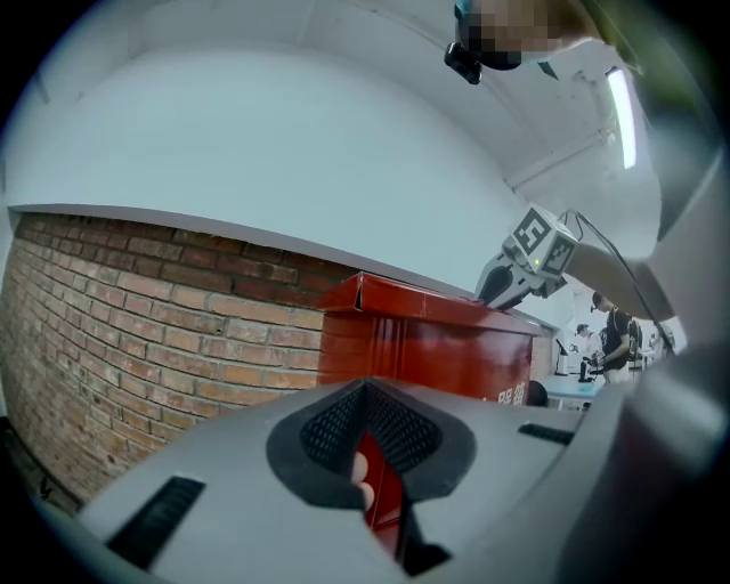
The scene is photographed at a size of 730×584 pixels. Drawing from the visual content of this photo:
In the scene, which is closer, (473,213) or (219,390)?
(219,390)

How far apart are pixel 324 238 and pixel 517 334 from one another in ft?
1.326

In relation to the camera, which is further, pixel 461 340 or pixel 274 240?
pixel 274 240

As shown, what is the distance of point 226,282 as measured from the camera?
1.319 feet

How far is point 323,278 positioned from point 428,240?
36.5cm

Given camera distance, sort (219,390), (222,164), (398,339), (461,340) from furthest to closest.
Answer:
(219,390) > (222,164) > (461,340) > (398,339)

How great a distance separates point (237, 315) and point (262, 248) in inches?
8.06

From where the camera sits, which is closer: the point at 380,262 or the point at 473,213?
the point at 380,262

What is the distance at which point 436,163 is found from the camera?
2.246ft

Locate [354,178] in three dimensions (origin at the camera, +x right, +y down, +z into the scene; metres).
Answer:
(-0.025, -0.343, 0.457)

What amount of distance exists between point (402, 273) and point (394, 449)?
467mm

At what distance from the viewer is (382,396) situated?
3.40 inches

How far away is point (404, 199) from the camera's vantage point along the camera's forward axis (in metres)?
0.528

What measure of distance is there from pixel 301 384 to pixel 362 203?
1.773 ft

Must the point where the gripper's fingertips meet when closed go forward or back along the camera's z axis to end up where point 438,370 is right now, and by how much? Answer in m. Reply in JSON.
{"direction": "forward", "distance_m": 0.024}

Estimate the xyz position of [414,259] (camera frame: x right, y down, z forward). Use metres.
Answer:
(0.155, -0.102, 0.497)

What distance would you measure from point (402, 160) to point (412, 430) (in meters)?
0.791

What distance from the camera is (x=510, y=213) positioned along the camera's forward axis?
1.065 meters

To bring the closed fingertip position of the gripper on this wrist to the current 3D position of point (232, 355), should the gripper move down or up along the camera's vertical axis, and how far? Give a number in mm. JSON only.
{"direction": "down", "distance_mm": 112}

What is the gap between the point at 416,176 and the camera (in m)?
0.588

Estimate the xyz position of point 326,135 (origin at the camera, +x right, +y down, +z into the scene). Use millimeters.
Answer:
(-119, -529, 448)

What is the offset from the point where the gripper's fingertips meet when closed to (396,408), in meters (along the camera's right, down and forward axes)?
(0.009, 0.004, -0.035)

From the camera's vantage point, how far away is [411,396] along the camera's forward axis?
7.7 centimetres

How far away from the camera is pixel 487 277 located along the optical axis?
10.77 inches

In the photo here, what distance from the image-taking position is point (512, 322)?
17.2 cm

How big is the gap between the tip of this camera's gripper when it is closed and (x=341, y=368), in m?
0.040

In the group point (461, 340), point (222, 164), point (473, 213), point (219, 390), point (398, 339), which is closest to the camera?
point (398, 339)
